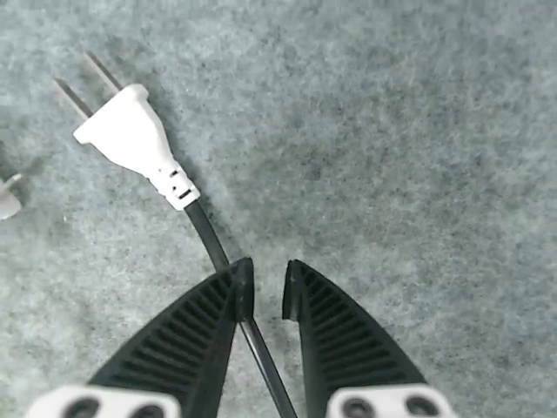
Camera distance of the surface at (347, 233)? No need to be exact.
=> The surface at (347, 233) sits about 13 cm away.
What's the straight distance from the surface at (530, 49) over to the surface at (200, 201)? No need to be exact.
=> ~12 cm
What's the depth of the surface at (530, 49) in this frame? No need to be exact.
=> About 12 cm.
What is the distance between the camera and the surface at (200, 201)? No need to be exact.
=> Its depth is about 13 cm.
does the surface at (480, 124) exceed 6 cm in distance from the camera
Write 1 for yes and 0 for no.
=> 1
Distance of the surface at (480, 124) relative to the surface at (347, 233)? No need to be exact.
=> About 6 cm, straight-line.
